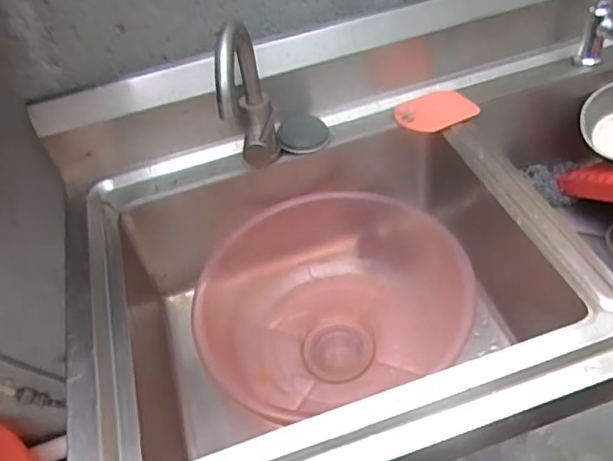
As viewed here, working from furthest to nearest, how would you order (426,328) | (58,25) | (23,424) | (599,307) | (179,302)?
1. (23,424)
2. (179,302)
3. (426,328)
4. (58,25)
5. (599,307)

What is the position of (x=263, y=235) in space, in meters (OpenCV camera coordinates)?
(-0.073, 0.009, 0.960)

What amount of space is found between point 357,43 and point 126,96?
1.222ft

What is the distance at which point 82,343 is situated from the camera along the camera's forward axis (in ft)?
2.187

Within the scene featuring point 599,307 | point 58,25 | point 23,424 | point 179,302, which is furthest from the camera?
point 23,424

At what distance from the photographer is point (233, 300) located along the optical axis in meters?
0.932

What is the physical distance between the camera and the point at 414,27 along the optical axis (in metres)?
0.949

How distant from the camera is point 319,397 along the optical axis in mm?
824

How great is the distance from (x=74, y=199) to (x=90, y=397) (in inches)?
13.47

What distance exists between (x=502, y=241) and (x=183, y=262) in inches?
20.15

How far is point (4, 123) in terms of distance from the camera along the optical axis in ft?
2.765

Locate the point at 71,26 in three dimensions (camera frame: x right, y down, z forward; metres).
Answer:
(-0.324, -0.280, 0.785)

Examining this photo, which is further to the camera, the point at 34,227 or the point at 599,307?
the point at 34,227

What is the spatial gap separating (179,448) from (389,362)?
32.2 cm

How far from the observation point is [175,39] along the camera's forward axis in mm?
850

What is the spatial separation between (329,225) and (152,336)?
344 mm

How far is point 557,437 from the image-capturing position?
3.413 ft

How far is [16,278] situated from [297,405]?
0.571m

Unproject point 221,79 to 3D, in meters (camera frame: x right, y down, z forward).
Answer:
(-0.099, -0.176, 0.664)

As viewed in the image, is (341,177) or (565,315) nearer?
(565,315)

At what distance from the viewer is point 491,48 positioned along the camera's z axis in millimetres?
1010

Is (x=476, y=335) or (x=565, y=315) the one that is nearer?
(x=565, y=315)

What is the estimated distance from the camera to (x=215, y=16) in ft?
2.745
